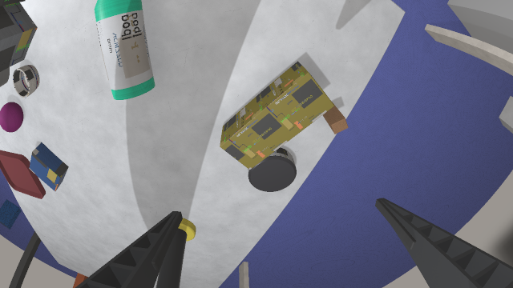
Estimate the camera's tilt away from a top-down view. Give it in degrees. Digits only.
35
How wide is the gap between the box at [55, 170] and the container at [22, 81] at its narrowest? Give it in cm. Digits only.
13.3
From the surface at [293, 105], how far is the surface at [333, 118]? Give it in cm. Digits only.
7.1
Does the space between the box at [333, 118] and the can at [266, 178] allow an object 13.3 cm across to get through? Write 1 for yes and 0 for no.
0
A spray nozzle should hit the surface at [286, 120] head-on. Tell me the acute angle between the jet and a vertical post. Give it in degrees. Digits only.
0
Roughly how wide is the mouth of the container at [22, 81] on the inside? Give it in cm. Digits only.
5.4
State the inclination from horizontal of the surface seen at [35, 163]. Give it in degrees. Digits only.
0
